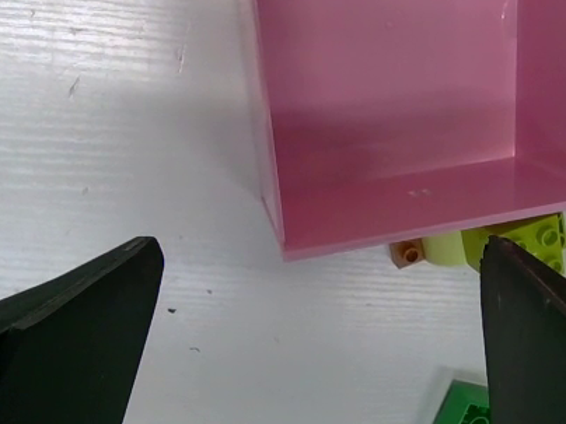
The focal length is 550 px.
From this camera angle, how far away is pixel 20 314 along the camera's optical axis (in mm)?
98

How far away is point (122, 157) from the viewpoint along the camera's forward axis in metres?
0.27

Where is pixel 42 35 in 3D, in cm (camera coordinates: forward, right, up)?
(24.7, -10.6, 7.8)

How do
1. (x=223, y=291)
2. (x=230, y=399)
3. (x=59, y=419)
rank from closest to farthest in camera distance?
1. (x=59, y=419)
2. (x=223, y=291)
3. (x=230, y=399)

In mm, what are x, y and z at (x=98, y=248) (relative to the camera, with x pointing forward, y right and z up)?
(280, -91, -18)

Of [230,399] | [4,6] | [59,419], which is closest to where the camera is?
[59,419]

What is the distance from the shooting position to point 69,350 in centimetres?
10.6

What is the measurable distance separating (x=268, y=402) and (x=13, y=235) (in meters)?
0.16

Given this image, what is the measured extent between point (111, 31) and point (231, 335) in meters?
0.17

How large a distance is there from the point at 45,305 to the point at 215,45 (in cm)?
18.4

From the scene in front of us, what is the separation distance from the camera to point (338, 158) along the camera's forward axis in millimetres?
283

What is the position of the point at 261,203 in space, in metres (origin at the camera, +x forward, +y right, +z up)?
(0.287, -0.011, 0.004)

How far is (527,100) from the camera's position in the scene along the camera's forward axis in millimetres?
278

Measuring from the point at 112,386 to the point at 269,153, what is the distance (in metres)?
0.11

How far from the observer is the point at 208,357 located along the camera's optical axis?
1.013 feet

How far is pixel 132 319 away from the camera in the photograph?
0.442 ft

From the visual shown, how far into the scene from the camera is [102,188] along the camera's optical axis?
0.27 meters

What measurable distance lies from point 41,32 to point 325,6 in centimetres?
12.9

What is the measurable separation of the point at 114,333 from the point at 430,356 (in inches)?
9.92

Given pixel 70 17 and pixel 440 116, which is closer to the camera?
pixel 70 17

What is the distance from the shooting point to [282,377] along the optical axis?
0.32 metres

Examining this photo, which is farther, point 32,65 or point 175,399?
point 175,399

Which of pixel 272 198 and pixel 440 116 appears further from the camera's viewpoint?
pixel 440 116
